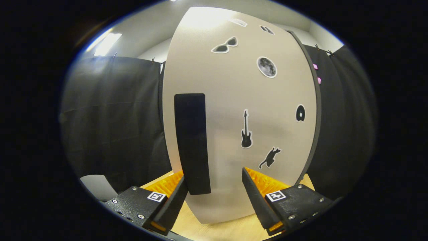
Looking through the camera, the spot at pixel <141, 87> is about 87 centimetres away.
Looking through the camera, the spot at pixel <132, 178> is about 73 centimetres away.
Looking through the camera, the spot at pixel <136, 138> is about 84 centimetres away.
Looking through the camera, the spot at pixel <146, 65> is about 90 centimetres away.
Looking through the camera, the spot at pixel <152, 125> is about 99 centimetres away.
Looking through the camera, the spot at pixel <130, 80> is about 76 centimetres away.
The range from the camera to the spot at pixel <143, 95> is 90 centimetres.
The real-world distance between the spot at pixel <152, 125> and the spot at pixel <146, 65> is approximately 82 centimetres.
